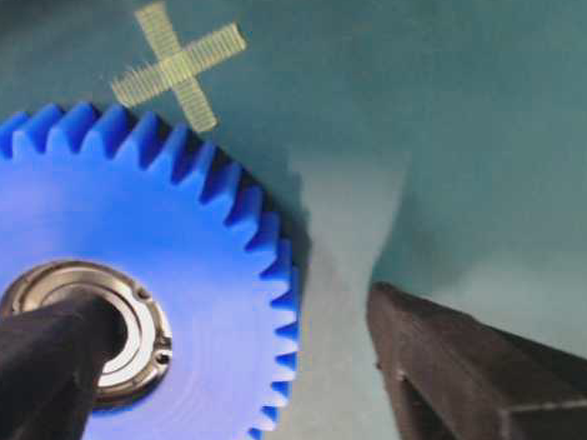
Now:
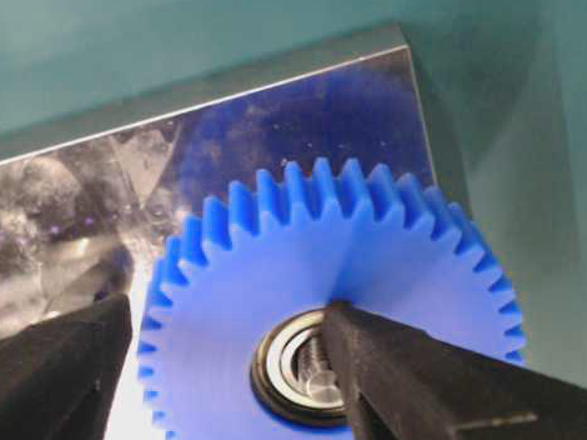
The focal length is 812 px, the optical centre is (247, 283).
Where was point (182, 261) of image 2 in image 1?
moved
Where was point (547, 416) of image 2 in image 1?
on the gripper
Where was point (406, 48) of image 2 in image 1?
out of view
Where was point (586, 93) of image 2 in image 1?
out of view
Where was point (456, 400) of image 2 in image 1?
on the gripper
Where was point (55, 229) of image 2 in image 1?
out of view
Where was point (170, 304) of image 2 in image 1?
moved
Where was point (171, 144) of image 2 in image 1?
out of view
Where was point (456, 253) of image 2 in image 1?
moved
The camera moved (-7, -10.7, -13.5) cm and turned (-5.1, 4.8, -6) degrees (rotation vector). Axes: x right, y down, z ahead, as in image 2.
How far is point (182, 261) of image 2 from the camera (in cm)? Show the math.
Same point in image 1: it moved, so can't triangulate
Depth ≈ 15.4 cm
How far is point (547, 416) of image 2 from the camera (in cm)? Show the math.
Same point in image 1: it moves with the camera, so can't triangulate
Depth ≈ 8.8 cm
